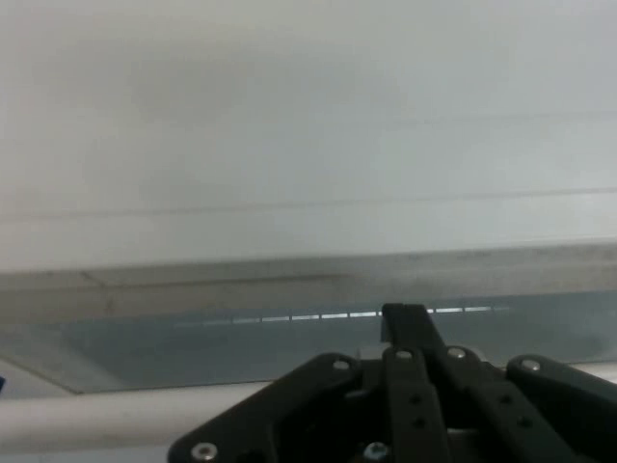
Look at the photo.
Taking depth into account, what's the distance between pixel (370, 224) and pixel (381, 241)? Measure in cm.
0.8
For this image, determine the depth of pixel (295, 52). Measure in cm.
24.8
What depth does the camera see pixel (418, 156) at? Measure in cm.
23.1
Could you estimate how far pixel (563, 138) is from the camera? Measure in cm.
23.7
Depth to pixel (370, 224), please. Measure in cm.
21.8
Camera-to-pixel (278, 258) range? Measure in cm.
21.3
